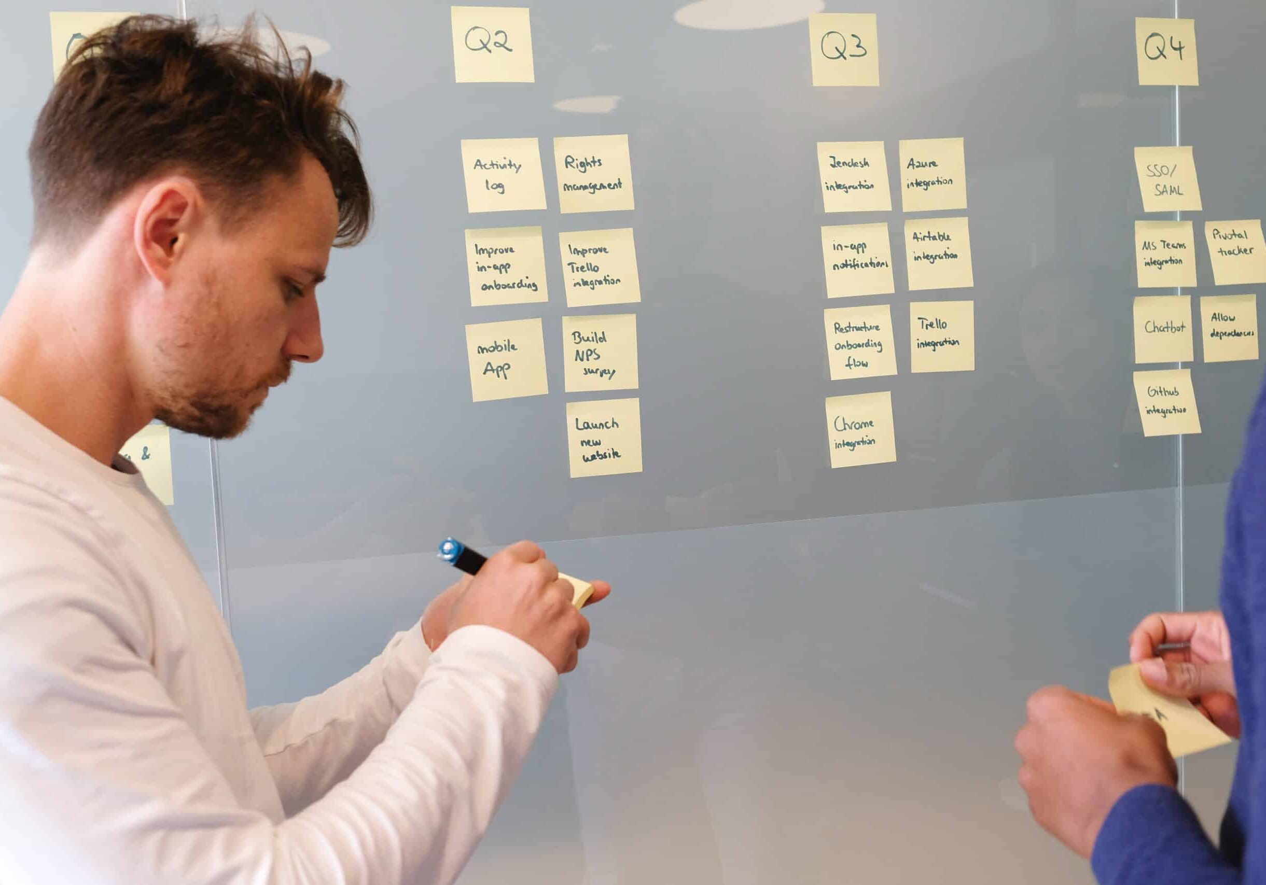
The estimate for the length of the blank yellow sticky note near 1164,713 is 7.8 cm.
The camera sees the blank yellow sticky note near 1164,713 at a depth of 87.6 cm.
